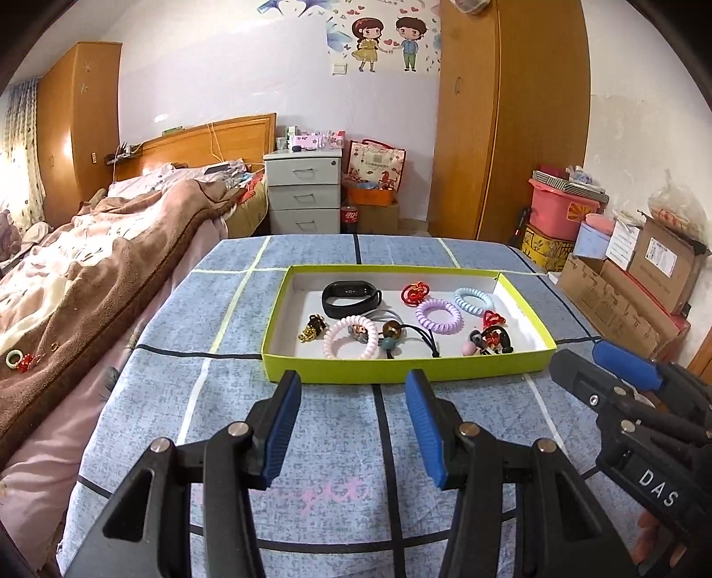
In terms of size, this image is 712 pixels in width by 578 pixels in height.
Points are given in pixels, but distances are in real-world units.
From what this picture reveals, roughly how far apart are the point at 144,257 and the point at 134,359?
48.9 cm

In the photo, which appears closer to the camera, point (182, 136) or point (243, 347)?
point (243, 347)

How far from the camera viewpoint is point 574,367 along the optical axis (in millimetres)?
98

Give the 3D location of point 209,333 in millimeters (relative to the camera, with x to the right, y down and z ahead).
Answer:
(-151, 29, 262)

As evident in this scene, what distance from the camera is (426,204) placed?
1801 millimetres

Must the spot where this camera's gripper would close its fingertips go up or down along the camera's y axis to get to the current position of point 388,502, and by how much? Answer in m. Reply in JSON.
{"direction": "down", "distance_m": 0.091}

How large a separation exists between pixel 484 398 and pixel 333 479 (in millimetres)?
144

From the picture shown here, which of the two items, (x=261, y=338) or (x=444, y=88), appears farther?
(x=444, y=88)

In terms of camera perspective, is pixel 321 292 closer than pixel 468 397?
No

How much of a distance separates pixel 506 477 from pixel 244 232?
4.029ft

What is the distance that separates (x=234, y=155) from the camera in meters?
1.46

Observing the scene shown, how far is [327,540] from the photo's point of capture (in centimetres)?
11.8

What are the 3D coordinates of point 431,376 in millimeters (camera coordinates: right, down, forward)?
(67, 60, 220)

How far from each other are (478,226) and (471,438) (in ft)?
3.94

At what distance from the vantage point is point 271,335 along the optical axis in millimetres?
234

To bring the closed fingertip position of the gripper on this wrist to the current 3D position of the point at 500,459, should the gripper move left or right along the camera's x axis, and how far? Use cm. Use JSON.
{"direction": "right", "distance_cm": 4.2}

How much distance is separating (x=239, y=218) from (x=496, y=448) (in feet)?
3.91

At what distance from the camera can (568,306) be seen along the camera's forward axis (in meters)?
0.33

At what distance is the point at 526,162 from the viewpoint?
34.13 inches

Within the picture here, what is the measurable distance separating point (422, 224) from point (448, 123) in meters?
0.79

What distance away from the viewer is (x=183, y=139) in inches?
54.06

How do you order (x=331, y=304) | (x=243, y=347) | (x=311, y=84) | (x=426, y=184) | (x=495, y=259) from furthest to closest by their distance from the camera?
(x=426, y=184), (x=311, y=84), (x=495, y=259), (x=331, y=304), (x=243, y=347)

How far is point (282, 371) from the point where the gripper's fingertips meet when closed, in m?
0.10

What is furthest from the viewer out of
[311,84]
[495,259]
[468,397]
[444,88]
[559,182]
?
[311,84]

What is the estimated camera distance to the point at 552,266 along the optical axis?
0.93 metres

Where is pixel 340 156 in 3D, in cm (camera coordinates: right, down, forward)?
(-5.6, -73.2, 120.0)

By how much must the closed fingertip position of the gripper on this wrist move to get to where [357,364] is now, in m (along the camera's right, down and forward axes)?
(0.004, 0.010, 0.075)
